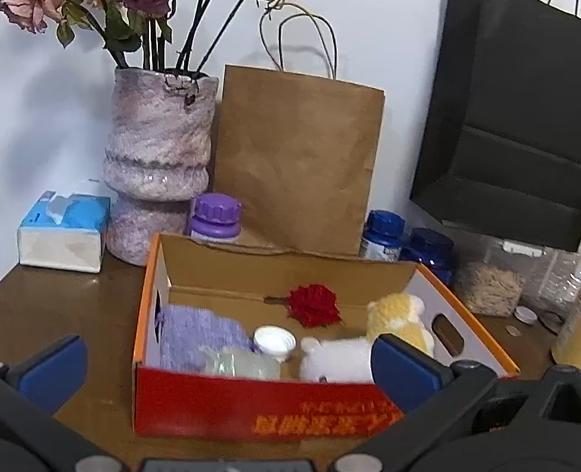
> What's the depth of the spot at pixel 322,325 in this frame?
approximately 49.1 cm
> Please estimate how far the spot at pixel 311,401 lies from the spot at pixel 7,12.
approximately 42.2 cm
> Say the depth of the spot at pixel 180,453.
approximately 28.6 cm
